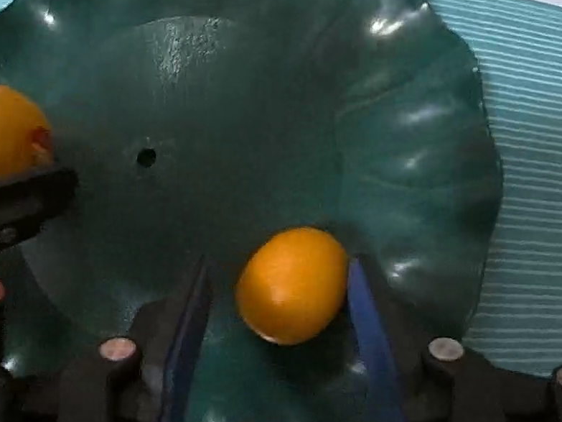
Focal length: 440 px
How wide is the small orange fruit @ (291, 287) where the fingers would close on it? Report lengths in centimeters.
Answer:
Around 3.5cm.
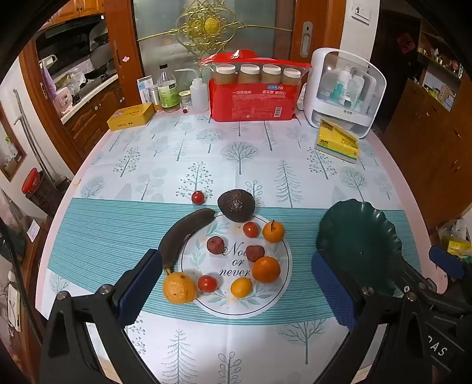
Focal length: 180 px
How wide is the avocado @ (236, 204) where the fingers would close on it? Report lengths in centimeters.
Answer:
Around 6.6cm.
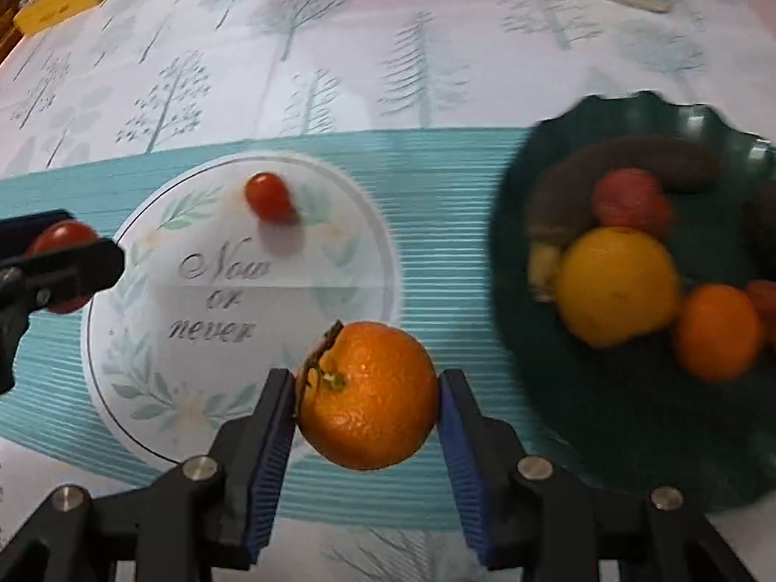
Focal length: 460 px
How wide is the tangerine @ (370, 393) where the fingers would close on it? Report lengths in centimeters.
Answer:
Around 3.4cm.
